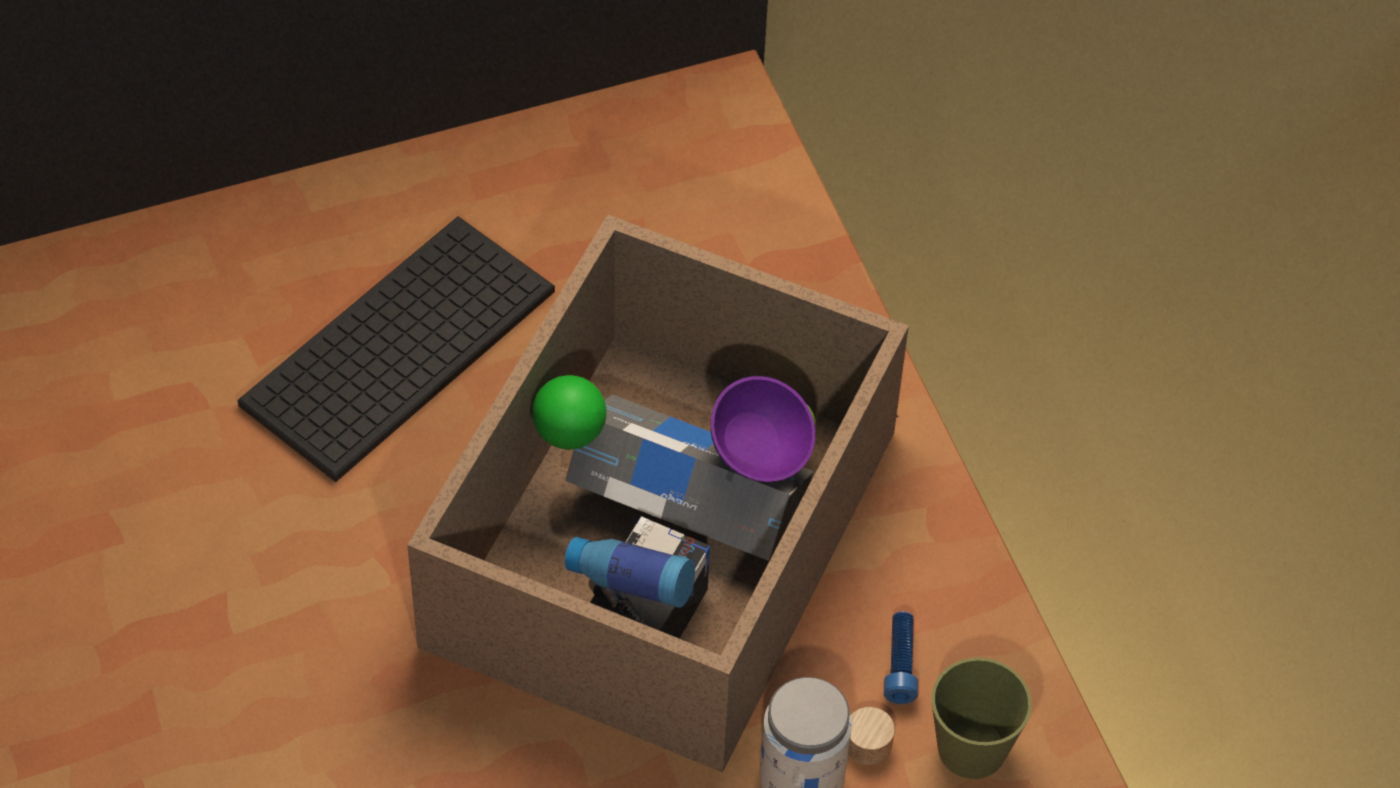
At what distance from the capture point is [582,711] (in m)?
2.666

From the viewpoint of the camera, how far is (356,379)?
285.7 centimetres

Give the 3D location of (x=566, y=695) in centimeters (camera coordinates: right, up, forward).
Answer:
(-11.8, -26.5, 265.6)

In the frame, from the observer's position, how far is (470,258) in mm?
2945

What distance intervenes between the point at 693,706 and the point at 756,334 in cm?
40.2

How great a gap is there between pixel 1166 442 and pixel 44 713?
153.5 cm

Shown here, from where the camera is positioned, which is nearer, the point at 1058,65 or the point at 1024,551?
the point at 1024,551

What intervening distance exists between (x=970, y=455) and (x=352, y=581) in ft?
3.624

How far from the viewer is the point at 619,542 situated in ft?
8.542

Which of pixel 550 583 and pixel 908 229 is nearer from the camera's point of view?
pixel 550 583

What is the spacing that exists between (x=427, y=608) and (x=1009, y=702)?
0.515 metres

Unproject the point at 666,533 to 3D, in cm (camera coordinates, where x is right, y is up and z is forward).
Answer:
(-3.0, -12.4, 269.3)

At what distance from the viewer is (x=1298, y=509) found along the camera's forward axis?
11.831 feet

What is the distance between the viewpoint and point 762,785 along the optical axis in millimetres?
2624

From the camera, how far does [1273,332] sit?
376.0 cm

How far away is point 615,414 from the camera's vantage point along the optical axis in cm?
275.9

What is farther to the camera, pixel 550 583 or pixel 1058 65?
pixel 1058 65
